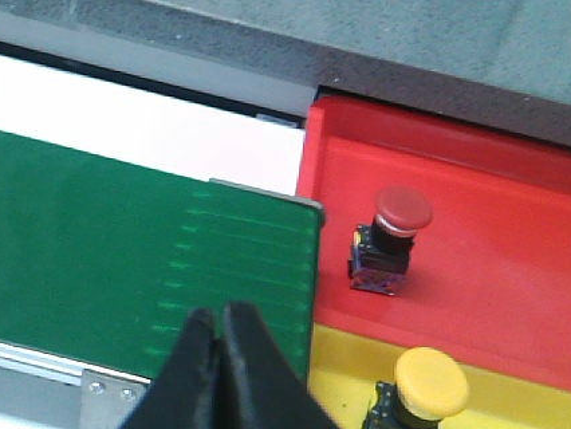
The straight-line distance between the red tray at x=528, y=283 and the yellow button at x=429, y=380 is 20.9 centimeters.
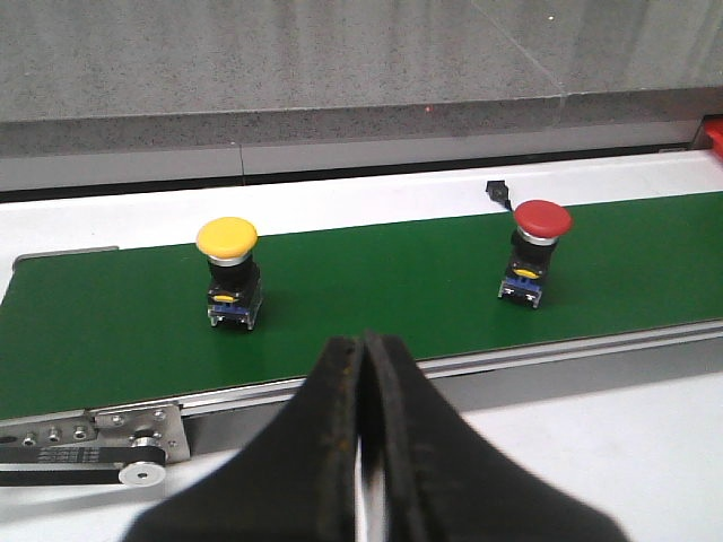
The straight-line distance between the red button at x=543, y=219 and the yellow button at x=227, y=237 is 21.1 centimeters.
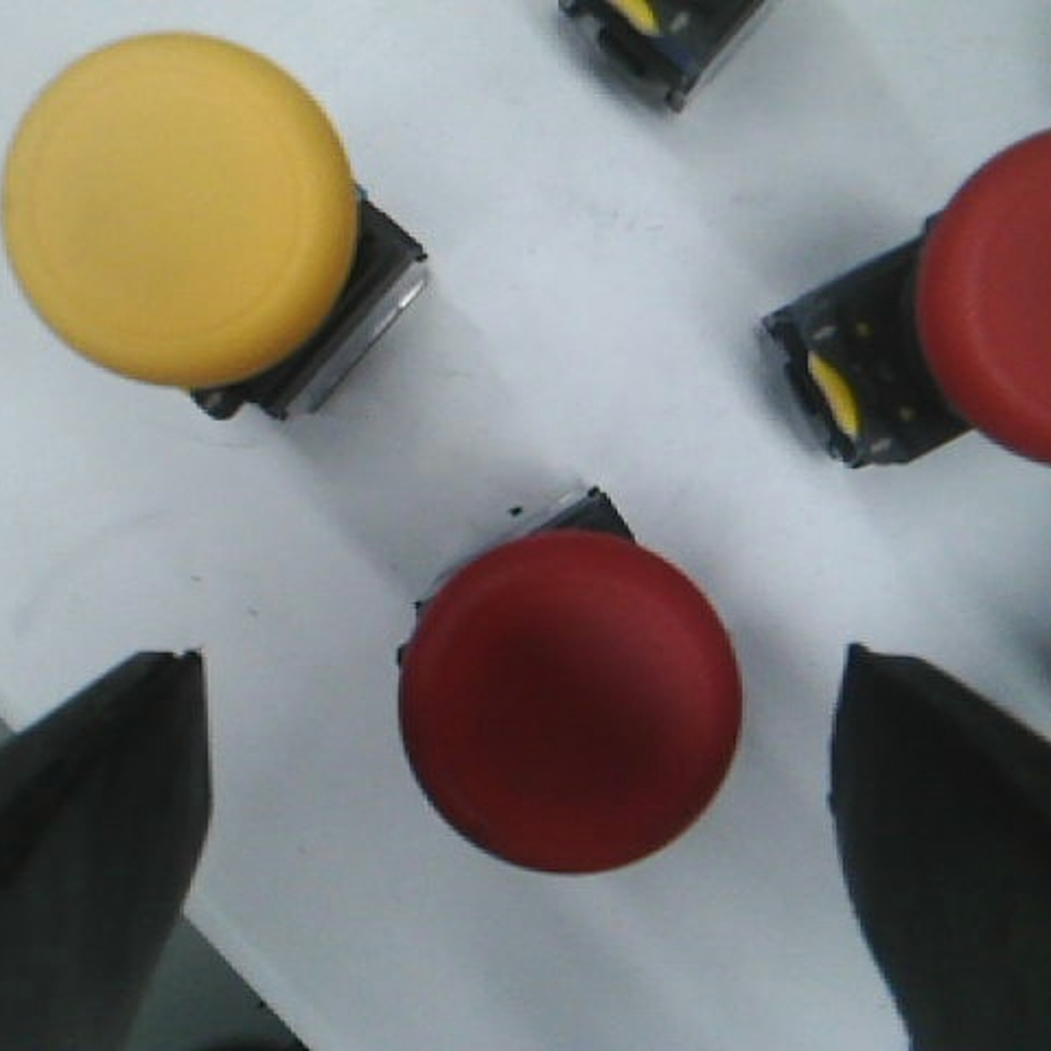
The straight-line distance between the glossy round red button at x=574, y=688 and the yellow button at x=180, y=198 is 6.8 centimeters.
